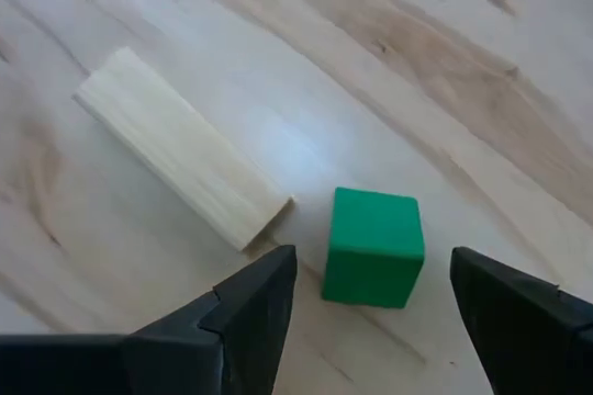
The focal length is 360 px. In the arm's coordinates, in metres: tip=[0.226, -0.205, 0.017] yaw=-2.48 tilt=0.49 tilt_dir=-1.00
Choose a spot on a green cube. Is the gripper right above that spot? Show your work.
Green cube: pixel (372, 247)
Where the gripper would land: (377, 260)
Offset right in the image ~ -0.002 m
Offset up in the image ~ 0.004 m
Image right, in the arm's axes = (cos(yaw), sin(yaw)) = (cos(-2.48), sin(-2.48)) = (-0.789, -0.614)
Image up, in the arm's axes = (-sin(yaw), cos(yaw)) = (0.614, -0.789)
Move = offset right * image right + offset up * image up = -0.002 * (-0.789, -0.614) + 0.004 * (0.614, -0.789) = (0.004, -0.002) m
Goal = tip + move = (0.226, -0.205) + (0.004, -0.002) = (0.230, -0.207) m
Length of the move = sqrt(0.004**2 + (-0.002)**2) = 0.004 m
Lined up (within 0.02 m)? 0.004 < 0.02, so yes
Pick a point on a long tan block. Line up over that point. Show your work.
Long tan block: pixel (183, 165)
Where the gripper would land: (377, 260)
Offset right in the image ~ -0.065 m
Offset up in the image ~ 0.032 m
Image right, in the arm's axes = (cos(yaw), sin(yaw)) = (cos(-2.48), sin(-2.48)) = (-0.789, -0.614)
Image up, in the arm's axes = (-sin(yaw), cos(yaw)) = (0.614, -0.789)
Move = offset right * image right + offset up * image up = -0.065 * (-0.789, -0.614) + 0.032 * (0.614, -0.789) = (0.071, 0.015) m
Goal = tip + move = (0.226, -0.205) + (0.071, 0.015) = (0.297, -0.190) m
Length of the move = sqrt(0.071**2 + 0.015**2) = 0.073 m
Lined up before the move (within 0.02 m)? 0.073 >= 0.02, so no
